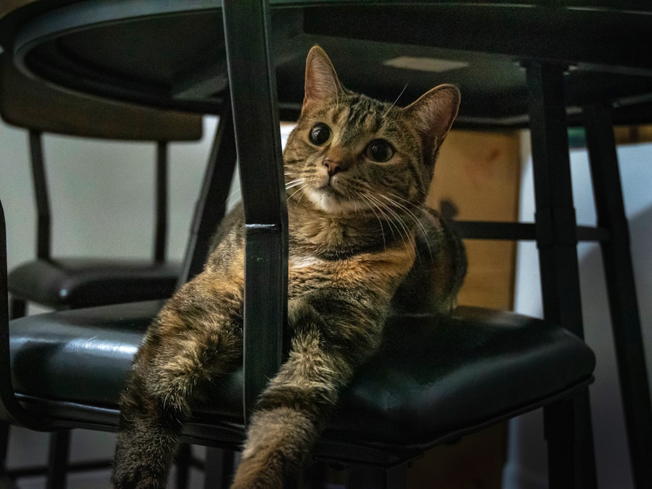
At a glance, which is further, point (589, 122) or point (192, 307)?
point (589, 122)

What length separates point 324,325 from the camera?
0.55 metres

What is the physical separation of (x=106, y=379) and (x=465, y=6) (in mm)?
454

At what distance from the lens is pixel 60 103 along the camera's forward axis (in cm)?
143

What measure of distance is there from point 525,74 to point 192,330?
42 centimetres

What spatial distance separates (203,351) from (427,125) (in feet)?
0.91

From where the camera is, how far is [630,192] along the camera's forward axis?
4.03ft

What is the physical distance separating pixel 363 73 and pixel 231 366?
28 cm

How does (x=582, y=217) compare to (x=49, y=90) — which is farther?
(x=49, y=90)

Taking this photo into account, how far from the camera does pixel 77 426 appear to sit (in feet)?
2.01

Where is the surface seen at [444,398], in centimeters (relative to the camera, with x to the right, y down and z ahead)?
(9, 12, 50)

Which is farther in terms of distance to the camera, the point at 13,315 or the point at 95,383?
the point at 13,315

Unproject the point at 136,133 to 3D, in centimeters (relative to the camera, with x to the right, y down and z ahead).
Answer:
(-45, -26, 155)

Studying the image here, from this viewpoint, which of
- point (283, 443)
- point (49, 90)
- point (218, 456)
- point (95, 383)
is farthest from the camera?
point (49, 90)

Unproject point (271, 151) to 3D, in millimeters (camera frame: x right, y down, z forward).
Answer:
(-41, -69, 485)

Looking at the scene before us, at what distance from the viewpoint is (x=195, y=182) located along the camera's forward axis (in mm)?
1773

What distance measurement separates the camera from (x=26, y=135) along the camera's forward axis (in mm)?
1609

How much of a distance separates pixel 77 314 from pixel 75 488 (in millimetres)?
1017

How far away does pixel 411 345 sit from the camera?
546 mm

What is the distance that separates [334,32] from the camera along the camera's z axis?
0.58m

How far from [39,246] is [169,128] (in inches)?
16.0

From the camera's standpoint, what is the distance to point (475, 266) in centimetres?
75

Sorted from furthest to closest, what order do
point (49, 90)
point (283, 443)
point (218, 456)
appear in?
point (49, 90), point (218, 456), point (283, 443)
